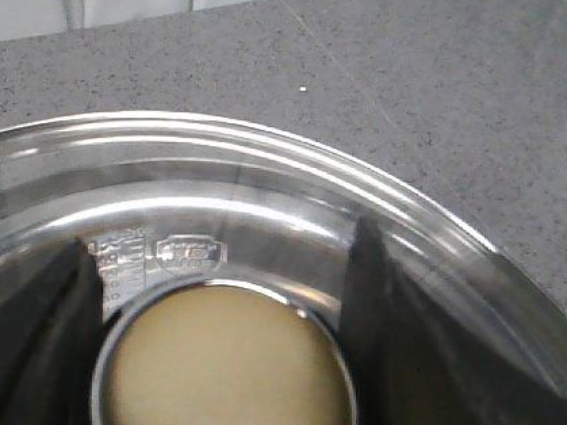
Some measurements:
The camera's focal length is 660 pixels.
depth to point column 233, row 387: 3.9 inches.
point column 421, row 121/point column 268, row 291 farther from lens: Point column 421, row 121.
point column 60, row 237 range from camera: 7.2 inches.
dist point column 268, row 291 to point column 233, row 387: 0.7 inches.
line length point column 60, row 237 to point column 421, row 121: 14.5 inches.
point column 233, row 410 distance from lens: 3.8 inches.
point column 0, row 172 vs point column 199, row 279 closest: Point column 199, row 279.
